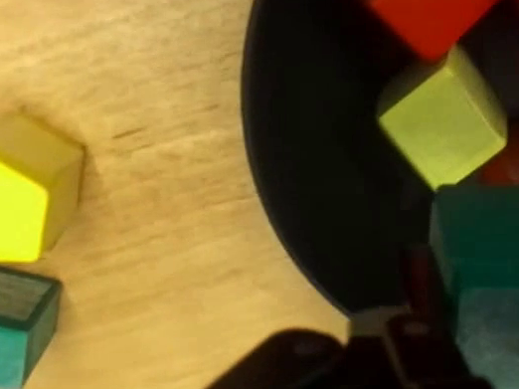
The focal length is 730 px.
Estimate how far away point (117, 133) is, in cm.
25.7
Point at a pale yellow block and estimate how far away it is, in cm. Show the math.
Location: (444, 119)
Edge pixels: (409, 71), (477, 167)
Size in pixels = sqrt((477 - 409)^2 + (167 - 71)^2) = 118 px
True size ≈ 3.7 cm
Depth = focal length * true size / size in pixels = 730 * 3.7 / 118 = 22.9 cm
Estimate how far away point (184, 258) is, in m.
0.280
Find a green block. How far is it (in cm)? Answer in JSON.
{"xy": [507, 239], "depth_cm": 15.1}
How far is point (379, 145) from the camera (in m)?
0.257
